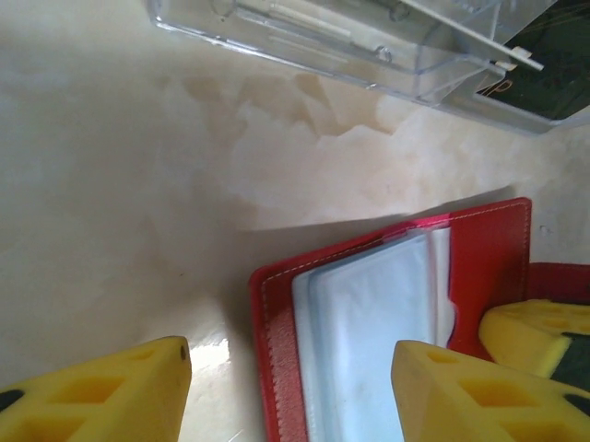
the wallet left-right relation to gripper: right
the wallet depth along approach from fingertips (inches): 3.2
